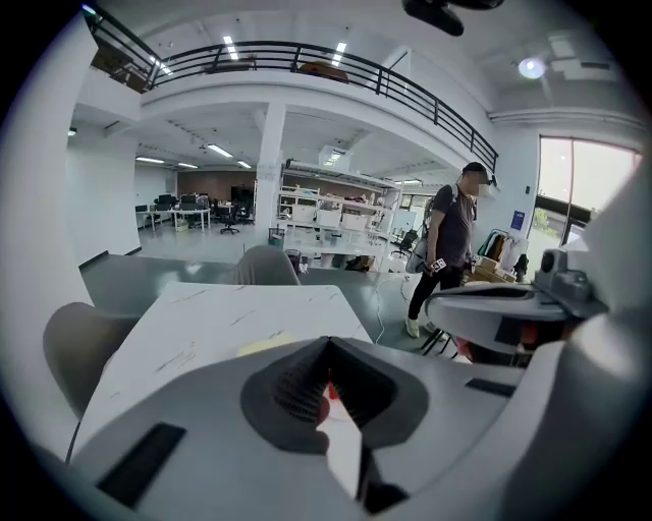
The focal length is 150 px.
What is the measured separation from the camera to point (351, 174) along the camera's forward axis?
2033mm

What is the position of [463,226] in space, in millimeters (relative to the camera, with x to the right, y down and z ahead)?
(1088, -268, 972)

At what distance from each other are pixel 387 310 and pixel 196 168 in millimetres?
7218

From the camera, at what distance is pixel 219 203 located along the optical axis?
4740mm

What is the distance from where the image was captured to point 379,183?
7.289 ft

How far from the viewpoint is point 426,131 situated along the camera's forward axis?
1.786 meters

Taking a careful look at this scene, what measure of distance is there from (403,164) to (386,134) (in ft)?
6.463

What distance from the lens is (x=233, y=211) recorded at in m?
4.721

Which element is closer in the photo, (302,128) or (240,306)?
(240,306)

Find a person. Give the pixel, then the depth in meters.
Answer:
(450, 250), 1.055 meters

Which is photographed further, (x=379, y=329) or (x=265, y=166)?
(x=265, y=166)

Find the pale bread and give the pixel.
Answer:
(266, 347)

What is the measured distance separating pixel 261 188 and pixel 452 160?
333.7 cm

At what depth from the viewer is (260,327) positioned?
387 mm

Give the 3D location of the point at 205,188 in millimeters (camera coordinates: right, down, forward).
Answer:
(-4444, -2632, 4512)

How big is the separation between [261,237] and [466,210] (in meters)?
2.315

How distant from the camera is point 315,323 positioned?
441 mm

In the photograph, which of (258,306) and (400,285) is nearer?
(258,306)

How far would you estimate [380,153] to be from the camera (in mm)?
3032
